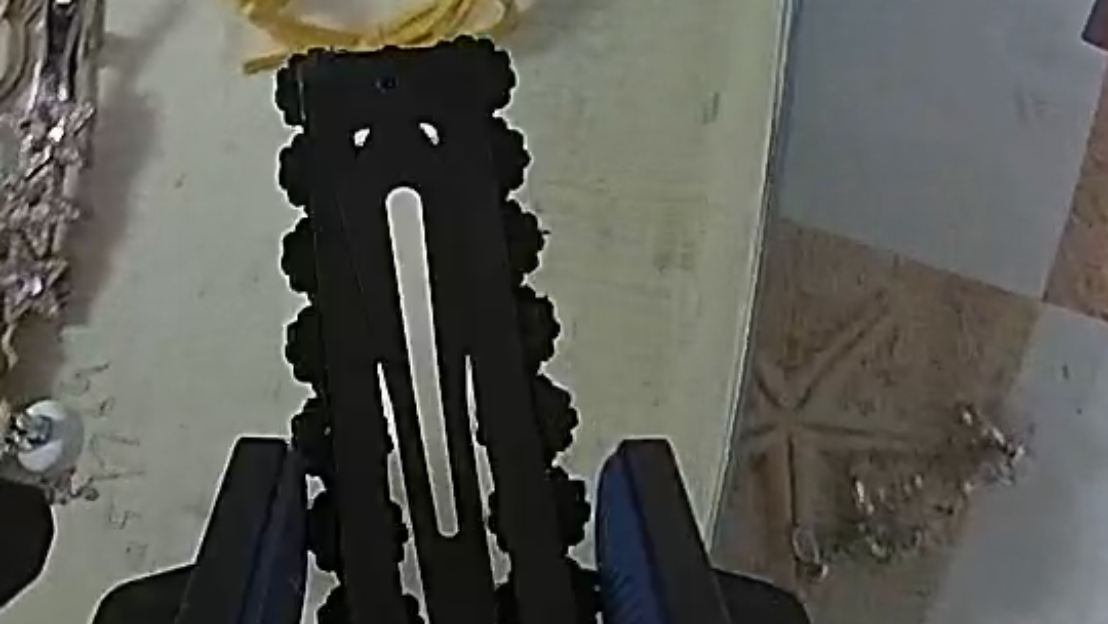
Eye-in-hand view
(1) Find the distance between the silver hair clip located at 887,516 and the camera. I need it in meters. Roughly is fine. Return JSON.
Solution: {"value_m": 0.18}
